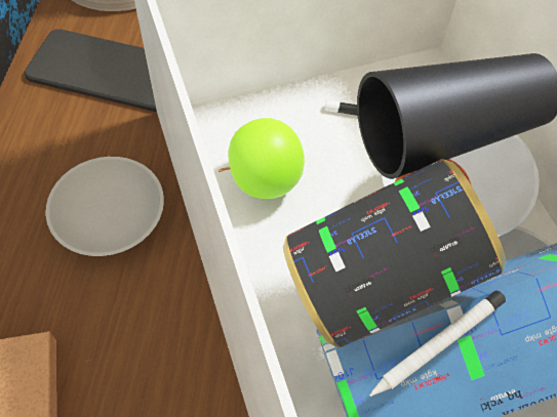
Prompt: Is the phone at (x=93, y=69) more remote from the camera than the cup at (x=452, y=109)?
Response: yes

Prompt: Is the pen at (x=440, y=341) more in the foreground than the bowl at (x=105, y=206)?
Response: yes

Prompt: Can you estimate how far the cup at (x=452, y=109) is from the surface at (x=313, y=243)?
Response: 10.9 centimetres

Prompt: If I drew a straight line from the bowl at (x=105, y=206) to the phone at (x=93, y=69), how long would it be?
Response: 15.8 centimetres

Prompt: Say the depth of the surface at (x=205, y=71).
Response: 58.4 centimetres

